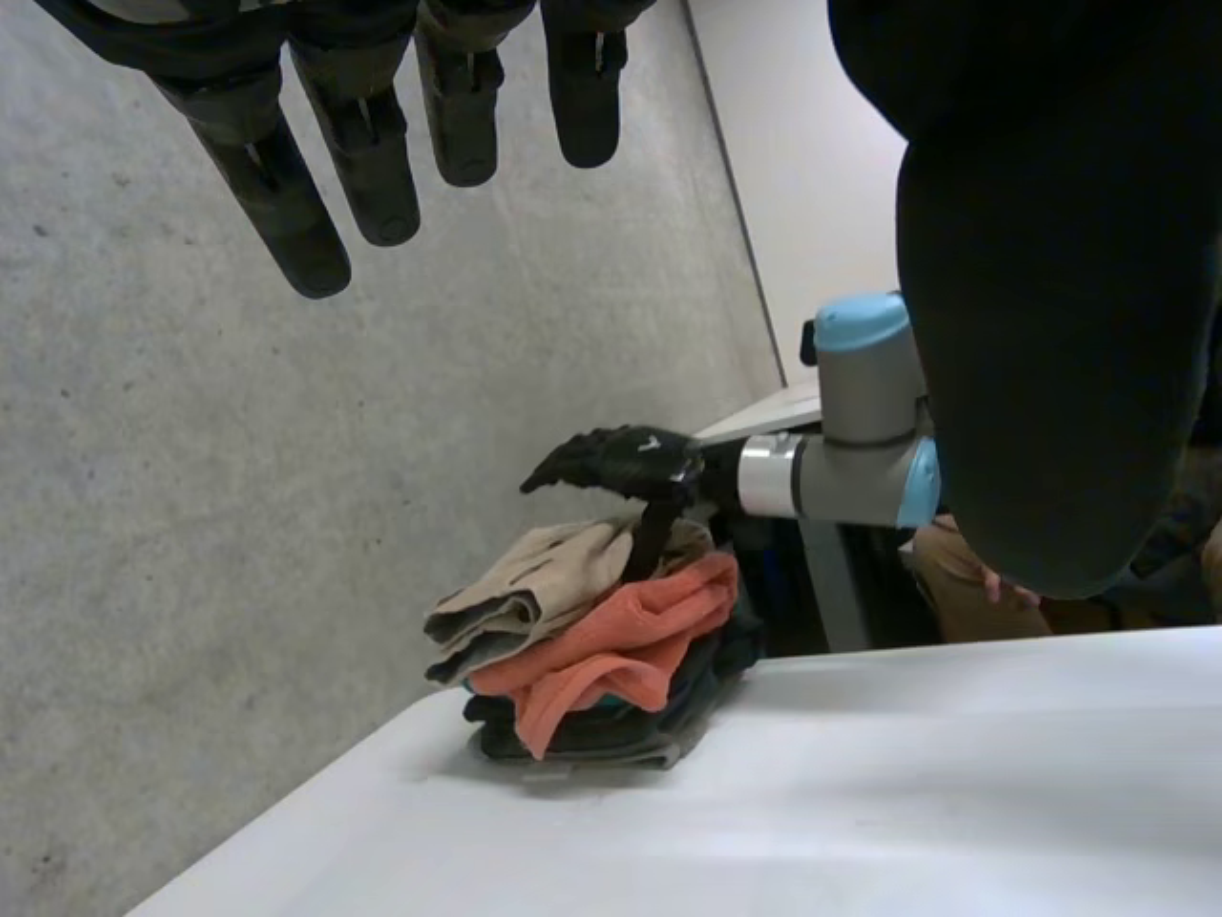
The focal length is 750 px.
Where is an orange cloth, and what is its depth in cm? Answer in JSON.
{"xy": [625, 650], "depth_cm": 57.6}
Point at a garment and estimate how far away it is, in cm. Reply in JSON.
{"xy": [562, 568], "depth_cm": 58.3}
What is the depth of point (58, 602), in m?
0.632
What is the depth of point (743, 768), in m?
0.569
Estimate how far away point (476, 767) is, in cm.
70.5
